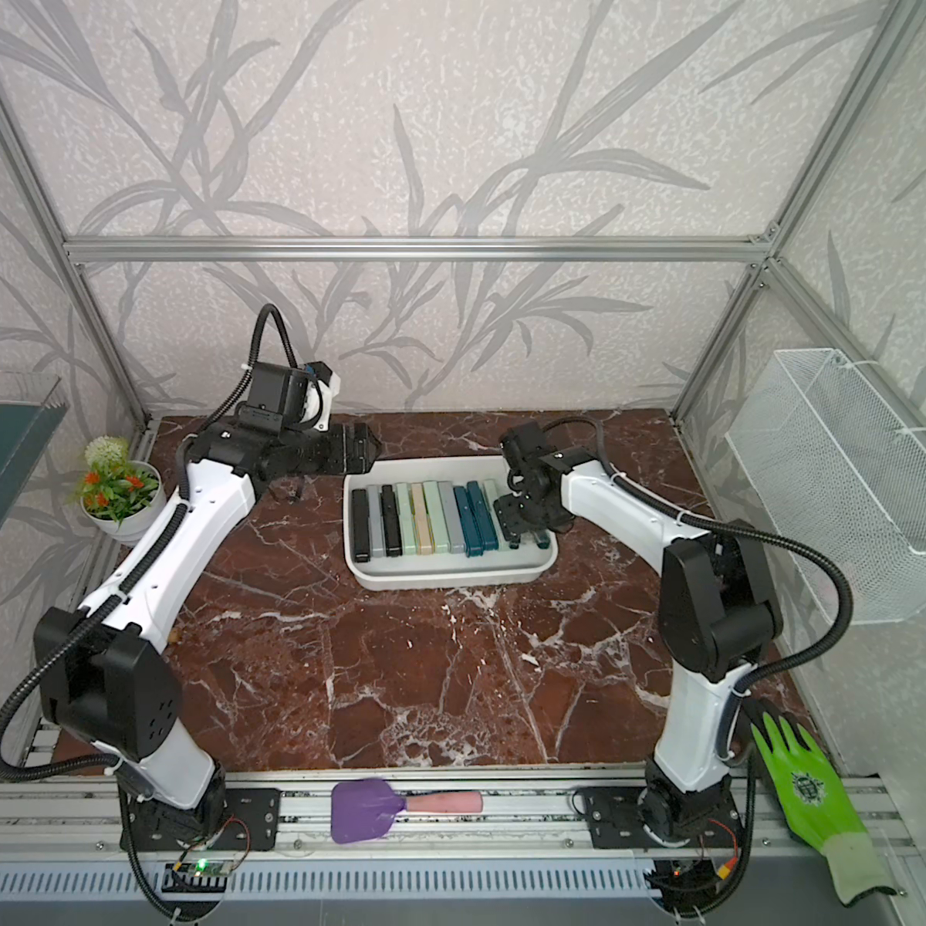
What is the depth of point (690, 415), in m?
1.241
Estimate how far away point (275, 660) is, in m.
0.891
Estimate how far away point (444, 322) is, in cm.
110.4
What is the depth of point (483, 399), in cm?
125.6
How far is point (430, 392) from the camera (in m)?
1.237
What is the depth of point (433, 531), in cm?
100.3
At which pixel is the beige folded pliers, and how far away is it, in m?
(424, 542), 0.991 m
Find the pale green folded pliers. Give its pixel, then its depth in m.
(432, 491), 1.060 m
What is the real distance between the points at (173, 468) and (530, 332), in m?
0.763
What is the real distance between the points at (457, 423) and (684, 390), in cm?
49.1
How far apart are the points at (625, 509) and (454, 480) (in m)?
0.500
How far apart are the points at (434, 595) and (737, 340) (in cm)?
75.6
